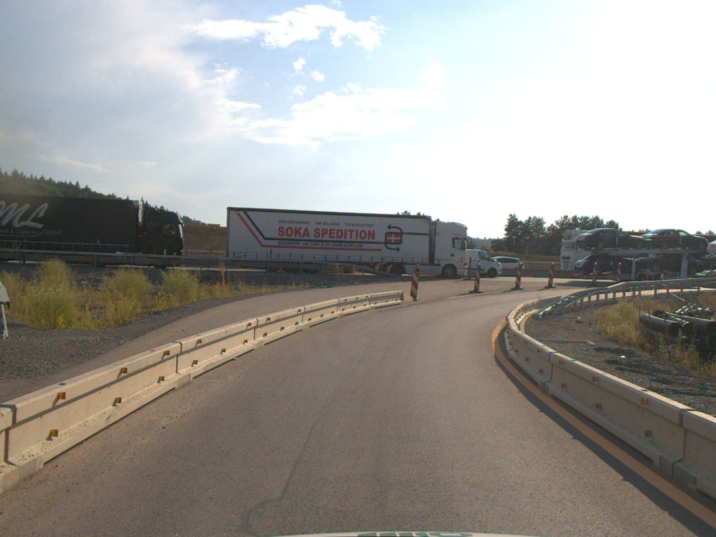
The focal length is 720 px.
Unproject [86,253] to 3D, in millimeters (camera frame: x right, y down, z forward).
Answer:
(-15819, -835, 42503)

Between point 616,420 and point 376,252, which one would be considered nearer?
point 616,420

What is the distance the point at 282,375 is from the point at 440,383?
7.14ft

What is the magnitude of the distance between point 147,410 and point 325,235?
4092 centimetres

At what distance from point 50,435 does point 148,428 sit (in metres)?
1.15

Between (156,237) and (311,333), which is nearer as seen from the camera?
(311,333)

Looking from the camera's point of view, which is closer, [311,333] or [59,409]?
[59,409]

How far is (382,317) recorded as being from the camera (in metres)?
21.9

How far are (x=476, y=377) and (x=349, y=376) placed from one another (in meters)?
1.95

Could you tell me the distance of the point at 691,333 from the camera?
1602cm

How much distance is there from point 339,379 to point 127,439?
395 centimetres

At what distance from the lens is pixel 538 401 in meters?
8.60

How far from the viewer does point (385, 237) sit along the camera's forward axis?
49050 mm

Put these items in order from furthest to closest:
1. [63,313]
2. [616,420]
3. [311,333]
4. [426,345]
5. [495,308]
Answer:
[495,308] → [63,313] → [311,333] → [426,345] → [616,420]

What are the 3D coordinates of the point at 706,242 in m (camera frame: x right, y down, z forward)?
(27.45, -1.96, 56.13)

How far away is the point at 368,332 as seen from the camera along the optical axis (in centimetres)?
1713

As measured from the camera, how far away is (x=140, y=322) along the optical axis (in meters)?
18.2

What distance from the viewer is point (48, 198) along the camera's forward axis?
146 feet

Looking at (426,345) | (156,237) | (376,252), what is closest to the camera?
(426,345)

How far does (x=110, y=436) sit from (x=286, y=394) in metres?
2.58

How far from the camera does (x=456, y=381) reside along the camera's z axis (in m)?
10.1

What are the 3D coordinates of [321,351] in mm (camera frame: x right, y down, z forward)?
(-655, 1402, 12866)

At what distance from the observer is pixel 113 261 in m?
43.2
